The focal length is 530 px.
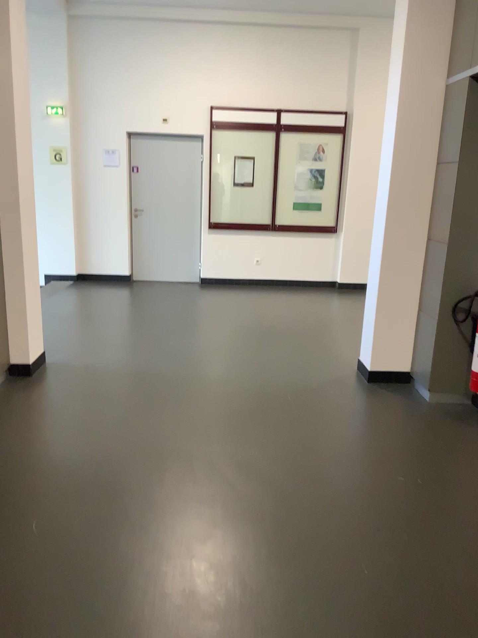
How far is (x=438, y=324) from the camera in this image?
3559 mm

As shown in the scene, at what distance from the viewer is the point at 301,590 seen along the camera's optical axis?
1919 millimetres

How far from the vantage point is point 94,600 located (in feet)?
6.00

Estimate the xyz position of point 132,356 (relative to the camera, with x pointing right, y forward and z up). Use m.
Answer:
(-0.89, 4.37, -0.32)

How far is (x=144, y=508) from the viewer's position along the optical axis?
2.36 m

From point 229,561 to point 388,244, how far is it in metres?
2.51

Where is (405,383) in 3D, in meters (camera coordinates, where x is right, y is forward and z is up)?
(1.24, 3.96, -0.50)

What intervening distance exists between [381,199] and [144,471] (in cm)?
243

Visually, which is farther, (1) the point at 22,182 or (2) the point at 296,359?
(2) the point at 296,359

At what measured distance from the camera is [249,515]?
2342 millimetres

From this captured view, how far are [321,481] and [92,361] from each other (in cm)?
228

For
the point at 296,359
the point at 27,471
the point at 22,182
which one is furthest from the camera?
the point at 296,359

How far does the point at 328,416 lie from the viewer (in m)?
3.39

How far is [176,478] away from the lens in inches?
103

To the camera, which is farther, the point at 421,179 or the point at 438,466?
the point at 421,179

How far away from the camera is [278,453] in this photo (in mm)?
2893

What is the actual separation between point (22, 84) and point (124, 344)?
2164 millimetres

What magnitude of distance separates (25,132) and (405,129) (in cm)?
256

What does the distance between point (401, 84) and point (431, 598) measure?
3.01 m

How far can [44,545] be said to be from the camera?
2.09 meters

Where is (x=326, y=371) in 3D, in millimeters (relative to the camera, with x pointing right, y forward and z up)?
(679, 4184, -427)

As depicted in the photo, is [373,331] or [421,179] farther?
[373,331]

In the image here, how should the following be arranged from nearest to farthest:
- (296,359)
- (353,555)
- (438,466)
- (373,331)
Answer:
(353,555), (438,466), (373,331), (296,359)
